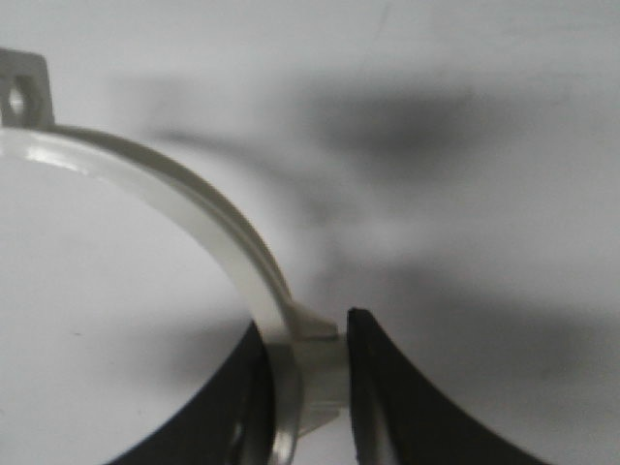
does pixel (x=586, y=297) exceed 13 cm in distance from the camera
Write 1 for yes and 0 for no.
1
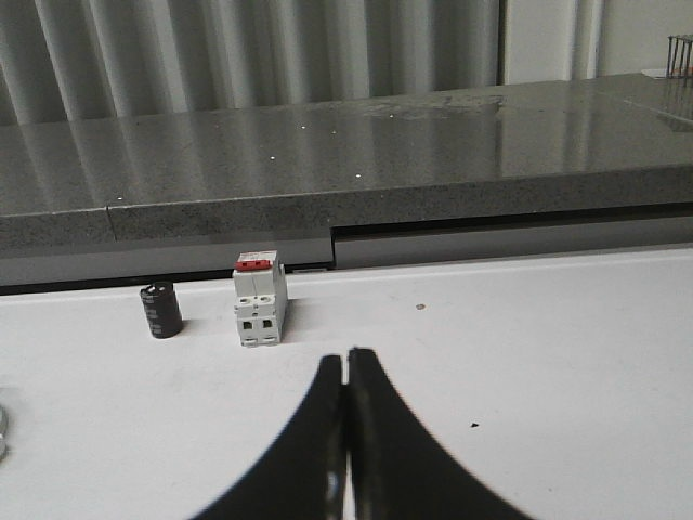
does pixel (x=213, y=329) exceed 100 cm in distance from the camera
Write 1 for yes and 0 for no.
0
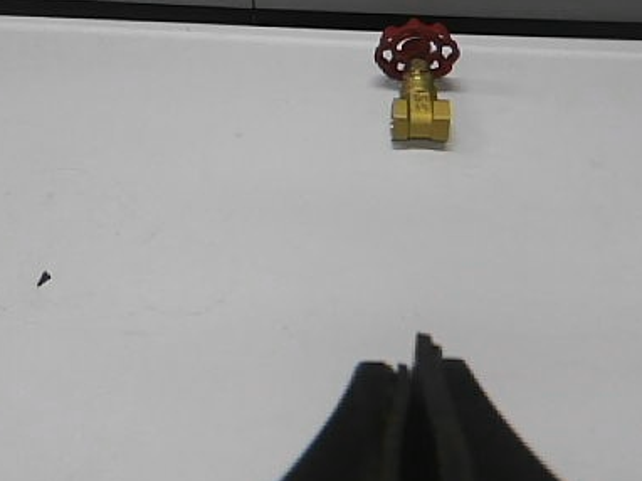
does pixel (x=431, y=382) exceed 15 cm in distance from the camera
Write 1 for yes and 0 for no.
0
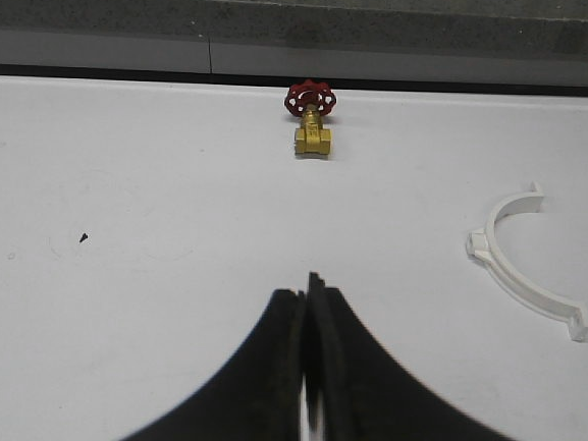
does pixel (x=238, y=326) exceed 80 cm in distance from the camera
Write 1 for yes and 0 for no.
0
